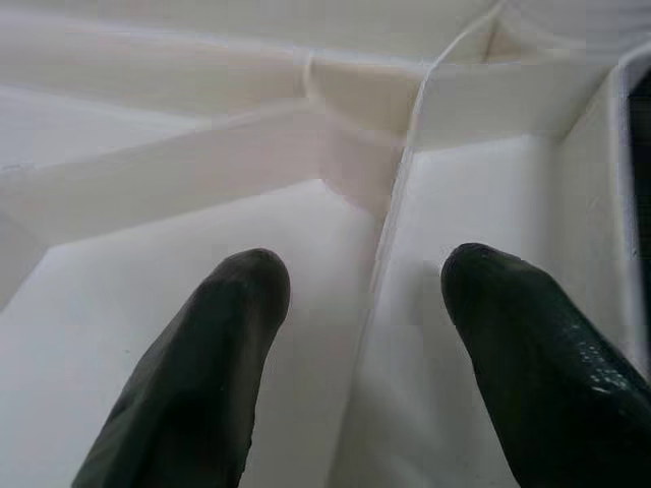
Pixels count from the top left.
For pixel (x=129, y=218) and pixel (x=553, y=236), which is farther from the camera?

Pixel (x=129, y=218)

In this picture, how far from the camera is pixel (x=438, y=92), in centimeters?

13.8 cm

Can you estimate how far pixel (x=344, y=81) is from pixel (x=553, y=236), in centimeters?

8.4 cm

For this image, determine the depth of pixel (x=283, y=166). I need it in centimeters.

14.6 cm

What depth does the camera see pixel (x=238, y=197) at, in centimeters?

14.7 cm

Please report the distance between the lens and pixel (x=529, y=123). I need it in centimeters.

14.1 cm

